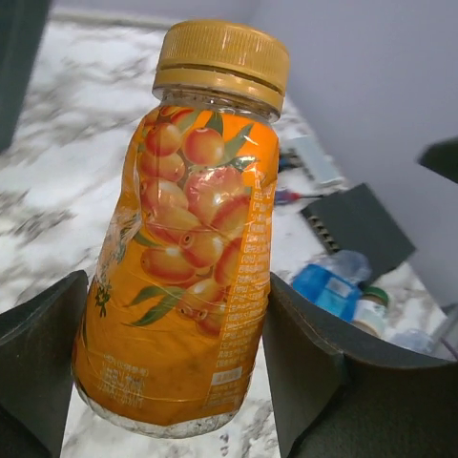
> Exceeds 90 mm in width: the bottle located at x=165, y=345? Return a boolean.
False
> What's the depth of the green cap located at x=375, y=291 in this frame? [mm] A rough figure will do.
537
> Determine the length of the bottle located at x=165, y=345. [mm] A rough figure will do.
111
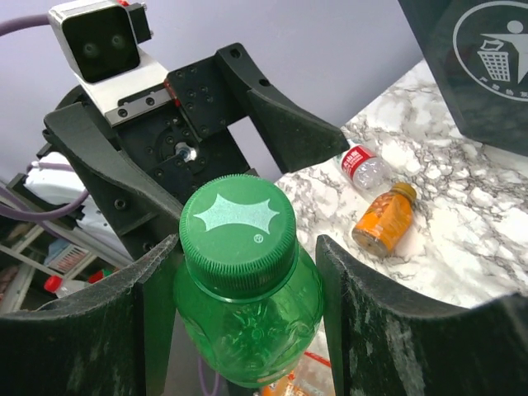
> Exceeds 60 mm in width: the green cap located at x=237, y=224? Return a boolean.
False
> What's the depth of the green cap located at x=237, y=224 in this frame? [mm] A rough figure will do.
107
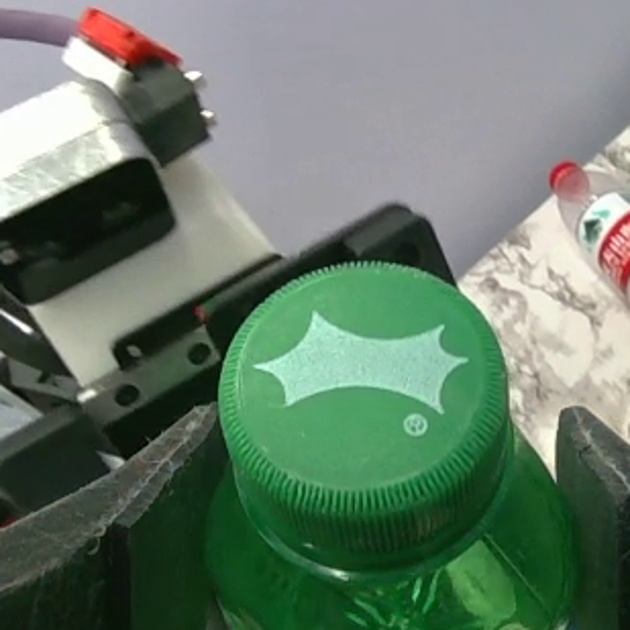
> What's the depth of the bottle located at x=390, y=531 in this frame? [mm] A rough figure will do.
104
